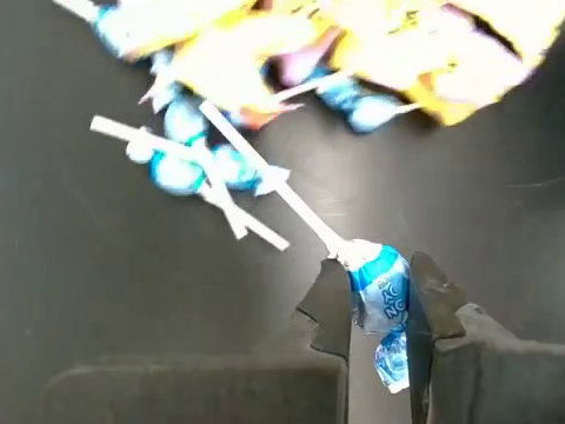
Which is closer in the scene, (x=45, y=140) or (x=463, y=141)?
(x=45, y=140)

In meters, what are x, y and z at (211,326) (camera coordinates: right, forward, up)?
(-0.037, 0.206, -0.060)

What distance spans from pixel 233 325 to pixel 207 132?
0.339 feet

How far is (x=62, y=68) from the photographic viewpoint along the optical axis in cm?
20.5

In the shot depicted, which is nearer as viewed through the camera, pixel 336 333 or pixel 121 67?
pixel 336 333

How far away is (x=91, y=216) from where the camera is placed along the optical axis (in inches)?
7.96

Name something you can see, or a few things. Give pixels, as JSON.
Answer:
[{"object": "blue-wrapped lollipop", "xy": [383, 290]}]

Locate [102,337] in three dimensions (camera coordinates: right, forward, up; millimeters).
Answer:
(-89, 199, -62)

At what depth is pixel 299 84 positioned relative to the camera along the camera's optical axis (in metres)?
0.211

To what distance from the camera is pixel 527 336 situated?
0.758ft

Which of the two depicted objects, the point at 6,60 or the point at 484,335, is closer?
the point at 484,335

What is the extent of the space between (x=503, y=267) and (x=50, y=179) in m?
0.263

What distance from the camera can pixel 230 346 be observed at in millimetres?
206

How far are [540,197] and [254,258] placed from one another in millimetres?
193

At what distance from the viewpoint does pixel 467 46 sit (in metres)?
0.205

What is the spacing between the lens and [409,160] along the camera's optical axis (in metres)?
0.227

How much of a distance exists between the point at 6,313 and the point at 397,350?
0.194m

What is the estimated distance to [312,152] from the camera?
0.219m
